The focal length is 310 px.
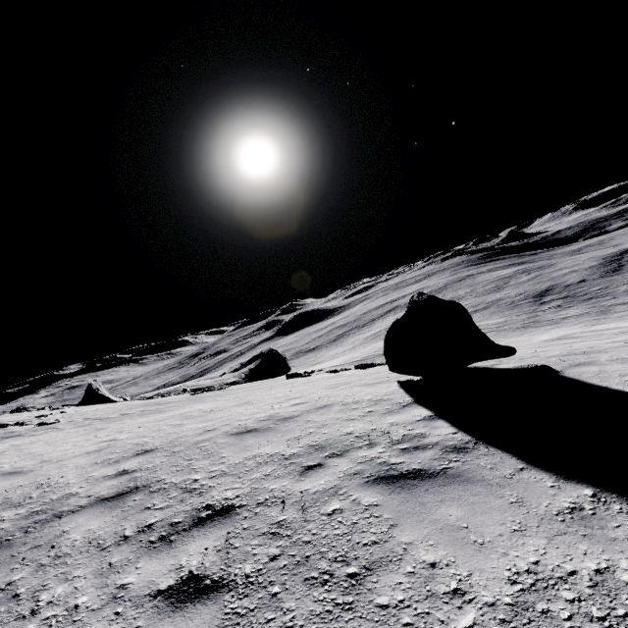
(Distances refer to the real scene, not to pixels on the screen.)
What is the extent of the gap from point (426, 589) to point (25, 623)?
136 inches

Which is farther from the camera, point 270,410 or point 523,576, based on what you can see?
point 270,410

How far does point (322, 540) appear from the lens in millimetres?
2971

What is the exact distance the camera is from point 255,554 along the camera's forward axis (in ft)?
9.74

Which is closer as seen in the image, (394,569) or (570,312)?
(394,569)

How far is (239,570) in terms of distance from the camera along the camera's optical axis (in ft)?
9.25

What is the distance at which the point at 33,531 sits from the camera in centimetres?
432

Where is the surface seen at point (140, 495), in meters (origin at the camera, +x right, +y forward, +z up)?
(-2.63, 4.77, -2.75)

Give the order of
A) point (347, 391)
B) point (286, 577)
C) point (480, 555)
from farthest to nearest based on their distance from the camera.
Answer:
point (347, 391) → point (286, 577) → point (480, 555)

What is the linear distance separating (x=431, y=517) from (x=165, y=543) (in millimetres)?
2837

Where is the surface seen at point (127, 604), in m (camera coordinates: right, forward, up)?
(-1.61, 2.71, -2.51)

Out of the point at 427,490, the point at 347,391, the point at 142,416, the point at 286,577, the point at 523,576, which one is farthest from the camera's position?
the point at 142,416

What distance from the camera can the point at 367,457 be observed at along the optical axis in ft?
14.4

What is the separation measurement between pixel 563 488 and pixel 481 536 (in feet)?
3.41

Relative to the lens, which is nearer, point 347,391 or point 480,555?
point 480,555

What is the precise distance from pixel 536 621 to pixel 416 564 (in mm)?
797

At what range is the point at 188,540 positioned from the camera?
3402mm

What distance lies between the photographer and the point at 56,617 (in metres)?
2.74

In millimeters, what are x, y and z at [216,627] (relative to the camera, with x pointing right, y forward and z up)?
(-722, 2322, -2319)

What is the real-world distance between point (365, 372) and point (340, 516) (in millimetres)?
10322

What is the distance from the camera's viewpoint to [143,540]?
358 cm

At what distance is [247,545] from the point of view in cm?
312

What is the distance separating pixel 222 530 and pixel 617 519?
3.63 metres
